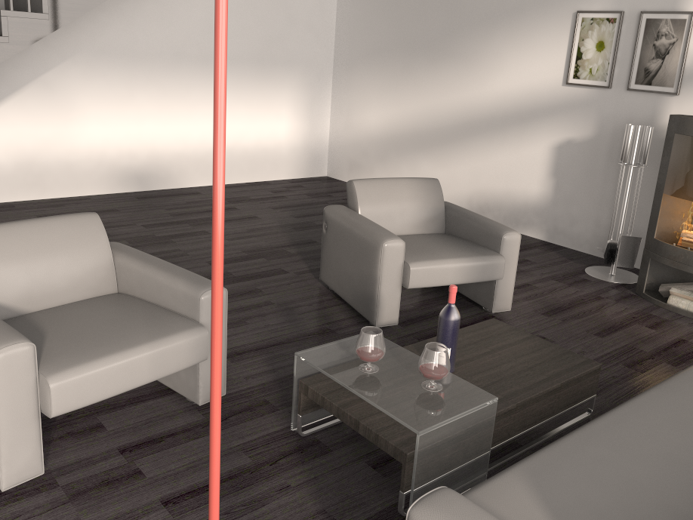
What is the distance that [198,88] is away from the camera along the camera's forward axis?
6.74 m

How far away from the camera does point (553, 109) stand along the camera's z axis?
560cm

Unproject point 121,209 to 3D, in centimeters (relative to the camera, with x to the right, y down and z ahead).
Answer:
(-199, -45, 593)

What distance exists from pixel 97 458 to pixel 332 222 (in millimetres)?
2066

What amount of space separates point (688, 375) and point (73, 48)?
5.52 m

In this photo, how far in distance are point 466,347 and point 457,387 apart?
60cm

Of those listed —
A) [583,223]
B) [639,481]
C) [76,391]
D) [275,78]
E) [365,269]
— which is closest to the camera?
[639,481]

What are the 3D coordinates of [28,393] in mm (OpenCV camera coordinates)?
(-1025, 430, 2189)

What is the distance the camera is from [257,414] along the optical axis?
9.27ft

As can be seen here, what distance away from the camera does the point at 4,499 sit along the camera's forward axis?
224 centimetres

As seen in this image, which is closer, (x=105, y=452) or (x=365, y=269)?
(x=105, y=452)

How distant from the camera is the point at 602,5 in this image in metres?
5.13

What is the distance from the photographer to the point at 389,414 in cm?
223

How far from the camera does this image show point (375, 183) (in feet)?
13.9

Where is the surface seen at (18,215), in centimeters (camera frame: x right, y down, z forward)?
(-269, -37, 552)

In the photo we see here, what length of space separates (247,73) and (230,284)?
3493mm

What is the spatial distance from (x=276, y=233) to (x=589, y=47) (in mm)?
2921

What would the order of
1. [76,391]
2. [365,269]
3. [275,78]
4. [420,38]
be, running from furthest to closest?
[275,78] → [420,38] → [365,269] → [76,391]

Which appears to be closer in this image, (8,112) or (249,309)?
(249,309)

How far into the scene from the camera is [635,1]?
4931 millimetres

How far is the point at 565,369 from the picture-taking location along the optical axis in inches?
112

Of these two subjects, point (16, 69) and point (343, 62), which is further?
point (343, 62)

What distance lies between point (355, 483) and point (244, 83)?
215 inches
